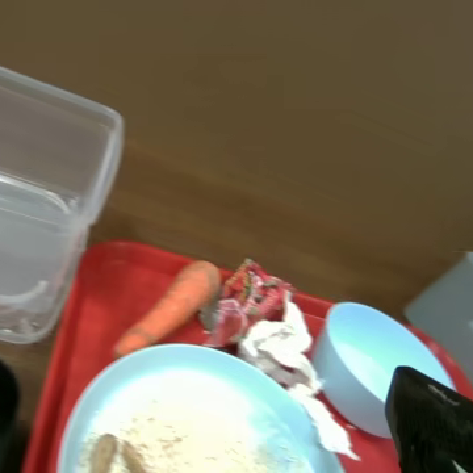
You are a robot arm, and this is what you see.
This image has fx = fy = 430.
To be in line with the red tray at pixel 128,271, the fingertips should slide 5.0 centimetres to the left.
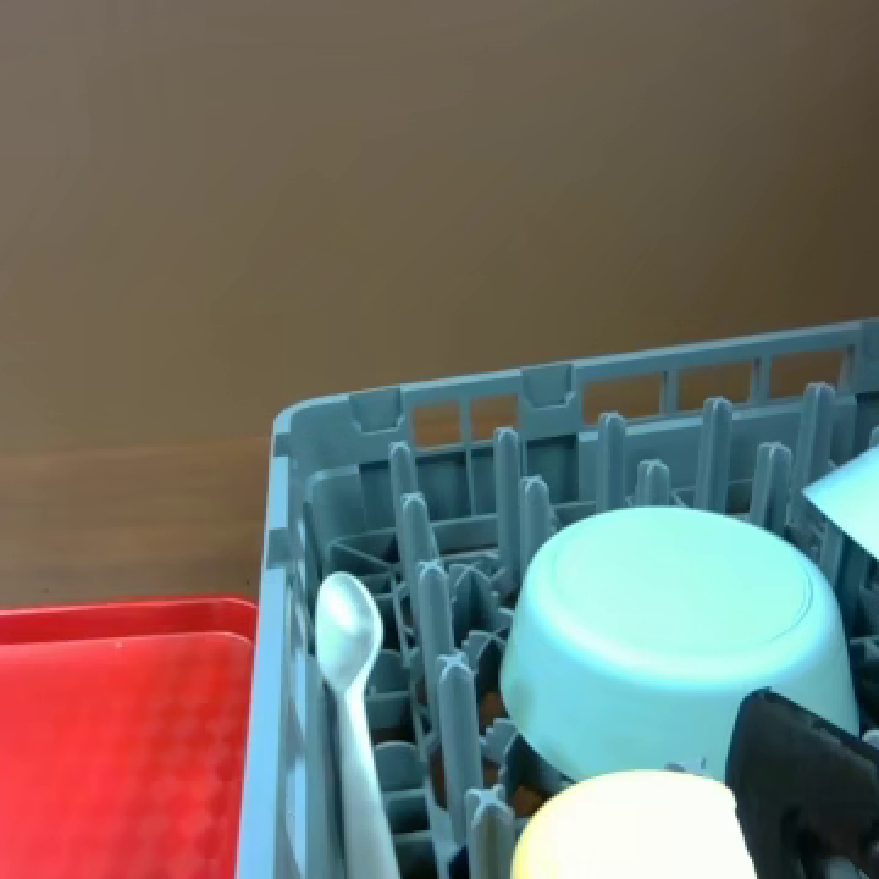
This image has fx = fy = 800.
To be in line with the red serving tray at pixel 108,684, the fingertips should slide 12.4 centimetres to the left.
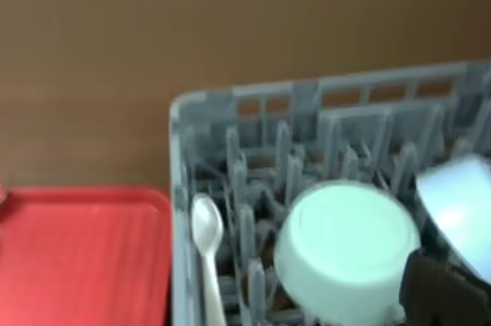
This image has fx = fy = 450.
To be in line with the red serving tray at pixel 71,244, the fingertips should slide 12.4 centimetres to the left.
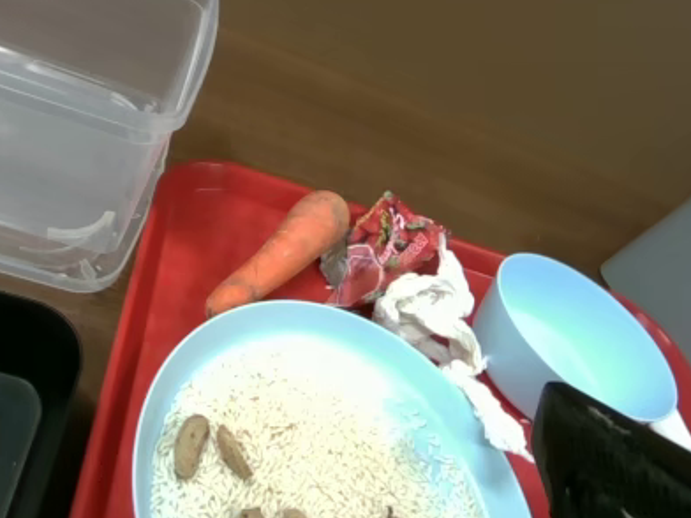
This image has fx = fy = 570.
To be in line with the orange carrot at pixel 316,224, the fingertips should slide 3.4 centimetres to the right.
